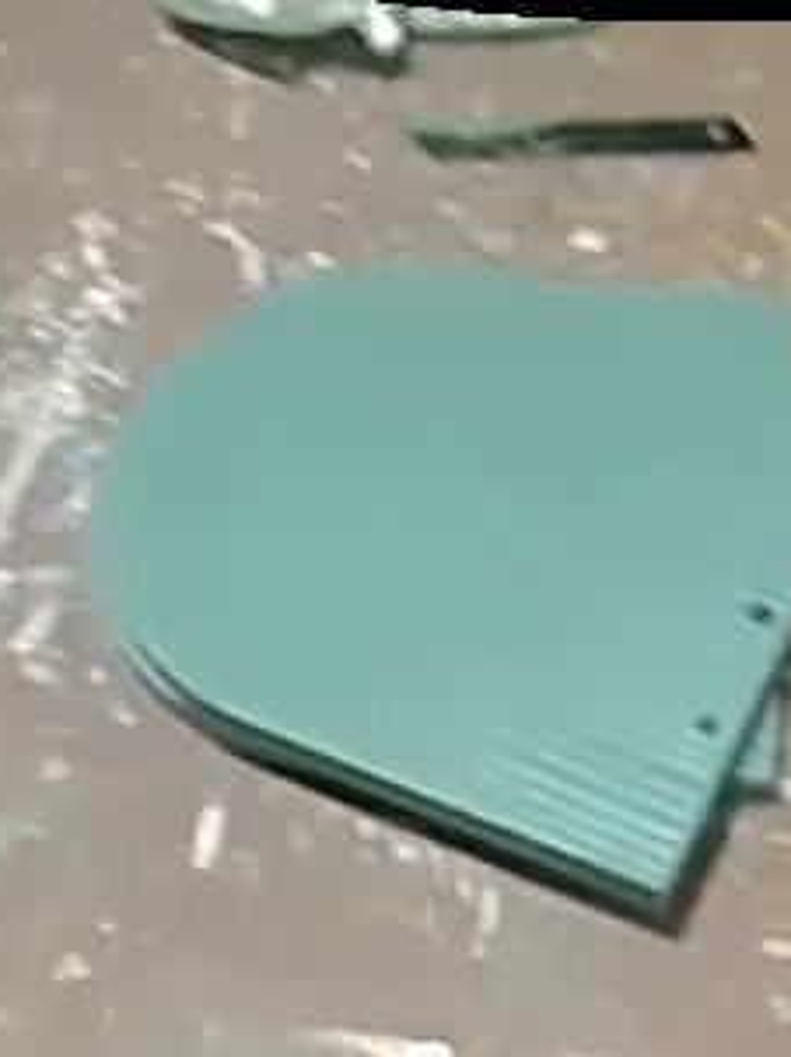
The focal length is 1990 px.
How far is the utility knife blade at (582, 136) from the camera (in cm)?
59.8
